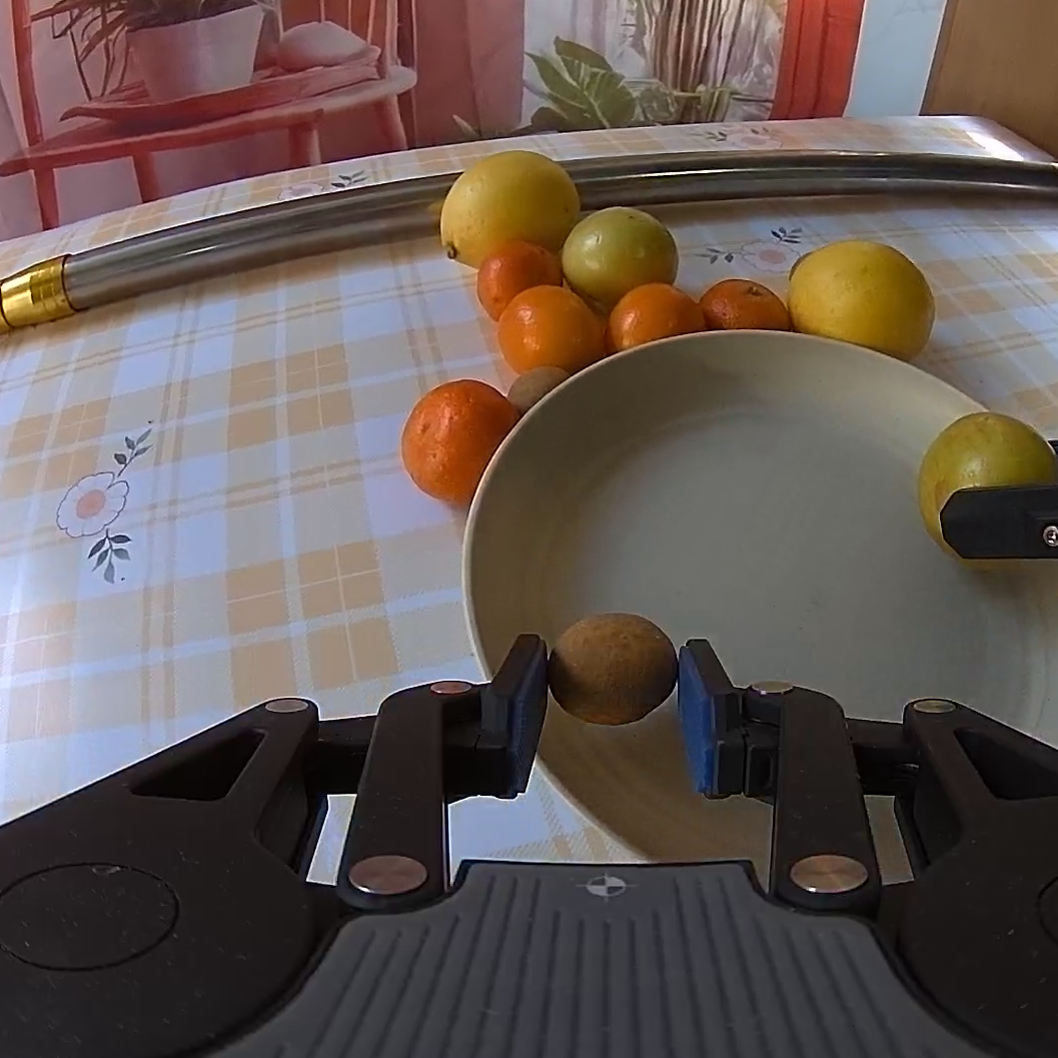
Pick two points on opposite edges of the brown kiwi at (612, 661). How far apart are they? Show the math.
Real span ≈ 2.3 cm
Edge pixels: (612, 614), (612, 724)
Span in the image = 724 - 614 = 110 px
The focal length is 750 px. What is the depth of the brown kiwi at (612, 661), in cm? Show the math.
Depth = focal length × real span / span in the image = 750 × 2.3 / 110 = 15.7 cm
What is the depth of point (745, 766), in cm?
10.2
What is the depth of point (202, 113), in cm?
60.5
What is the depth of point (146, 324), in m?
0.294
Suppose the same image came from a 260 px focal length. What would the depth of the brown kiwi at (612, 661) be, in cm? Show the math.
Depth = focal length × real span / span in the image = 260 × 2.3 / 110 = 5.4 cm
